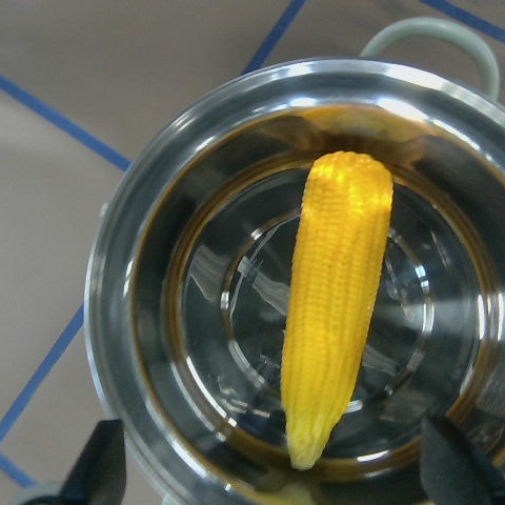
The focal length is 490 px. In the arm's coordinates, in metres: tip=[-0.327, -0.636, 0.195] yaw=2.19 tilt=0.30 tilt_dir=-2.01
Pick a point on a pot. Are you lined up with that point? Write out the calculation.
Pot: at (187, 286)
Going straight down, the gripper lands at: (284, 390)
Offset right in the picture ≈ -0.059 m
Offset up in the picture ≈ 0.059 m
Picture right, in the arm's axes = (cos(yaw), sin(yaw)) = (cos(2.19), sin(2.19)) = (-0.580, 0.814)
Picture up, in the arm's axes = (-sin(yaw), cos(yaw)) = (-0.814, -0.580)
Move = offset right · picture right + offset up · picture up = -0.059 · (-0.580, 0.814) + 0.059 · (-0.814, -0.580) = (-0.014, -0.082) m
Goal = tip + move = (-0.327, -0.636) + (-0.014, -0.082) = (-0.341, -0.718) m
Distance to move = √((-0.014)² + (-0.082)²) = 0.083 m
Lined up (within 0.02 m)? 0.083 ≥ 0.02, so no
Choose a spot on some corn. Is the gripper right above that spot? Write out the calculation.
Corn: at (341, 239)
Going straight down, the gripper lands at: (284, 390)
Offset right in the picture ≈ 0.033 m
Offset up in the picture ≈ 0.079 m
Picture right, in the arm's axes = (cos(yaw), sin(yaw)) = (cos(2.19), sin(2.19)) = (-0.580, 0.814)
Picture up, in the arm's axes = (-sin(yaw), cos(yaw)) = (-0.814, -0.580)
Move = offset right · picture right + offset up · picture up = 0.033 · (-0.580, 0.814) + 0.079 · (-0.814, -0.580) = (-0.083, -0.019) m
Goal = tip + move = (-0.327, -0.636) + (-0.083, -0.019) = (-0.410, -0.655) m
Distance to move = √((-0.083)² + (-0.019)²) = 0.085 m
Lined up (within 0.02 m)? 0.085 ≥ 0.02, so no
